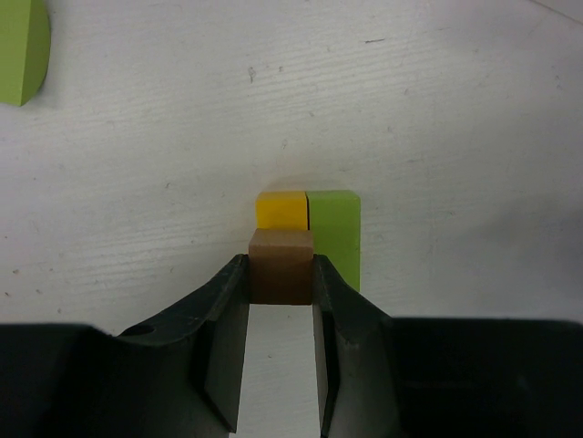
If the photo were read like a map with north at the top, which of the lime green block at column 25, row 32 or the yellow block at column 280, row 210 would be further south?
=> the yellow block
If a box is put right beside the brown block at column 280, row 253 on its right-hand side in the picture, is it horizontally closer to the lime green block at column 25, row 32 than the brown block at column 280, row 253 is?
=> no
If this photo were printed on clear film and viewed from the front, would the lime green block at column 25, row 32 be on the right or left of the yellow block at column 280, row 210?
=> left
